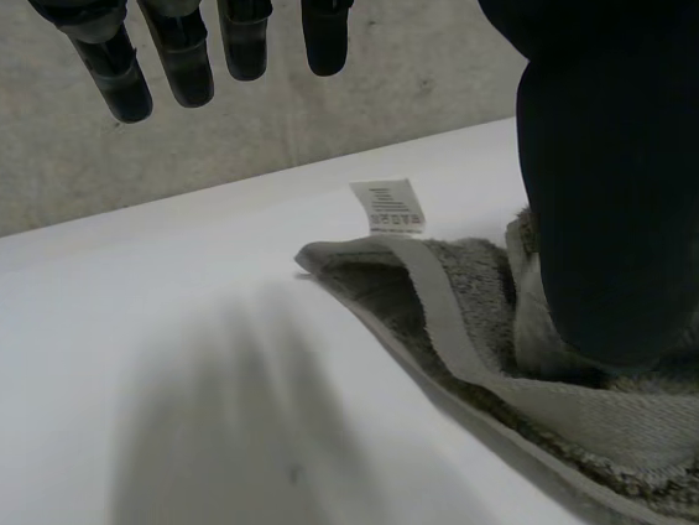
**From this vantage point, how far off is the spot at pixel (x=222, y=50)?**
~0.588 meters.

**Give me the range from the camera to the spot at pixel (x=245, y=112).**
~0.624 meters.

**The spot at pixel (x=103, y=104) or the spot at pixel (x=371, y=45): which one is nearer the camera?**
The spot at pixel (x=103, y=104).

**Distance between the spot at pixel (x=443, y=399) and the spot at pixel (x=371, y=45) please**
~0.566 meters.

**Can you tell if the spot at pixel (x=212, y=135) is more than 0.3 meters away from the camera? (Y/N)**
Y.

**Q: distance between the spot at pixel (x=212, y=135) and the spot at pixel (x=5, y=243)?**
~0.269 meters.

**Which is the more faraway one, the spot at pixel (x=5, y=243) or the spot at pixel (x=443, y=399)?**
The spot at pixel (x=5, y=243).

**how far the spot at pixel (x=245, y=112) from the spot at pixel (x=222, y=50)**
~0.078 meters.

